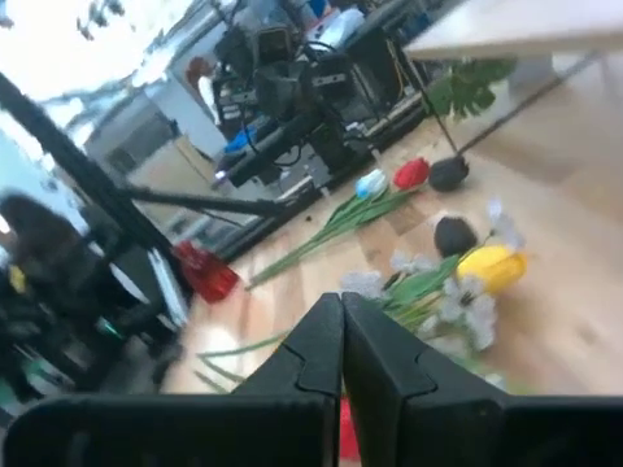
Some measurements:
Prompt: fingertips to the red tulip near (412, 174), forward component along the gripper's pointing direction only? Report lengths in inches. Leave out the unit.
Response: 16.3

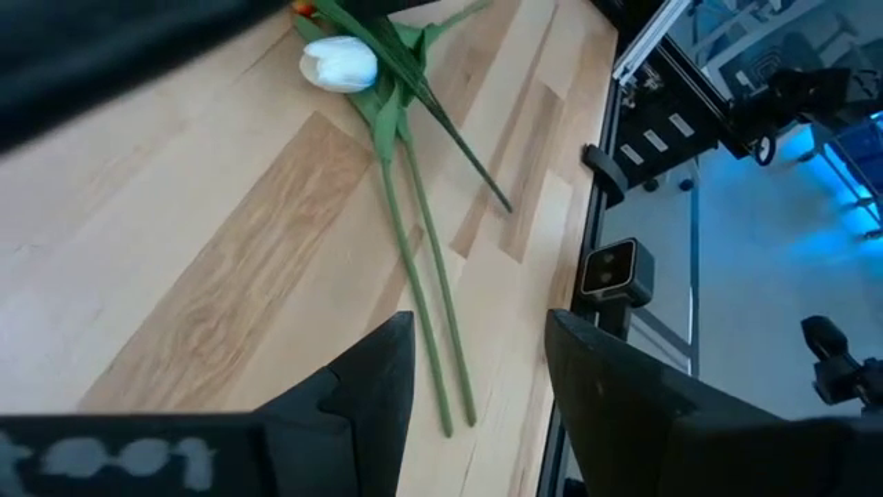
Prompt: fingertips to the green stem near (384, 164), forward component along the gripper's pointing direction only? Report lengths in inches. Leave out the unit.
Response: 7.7

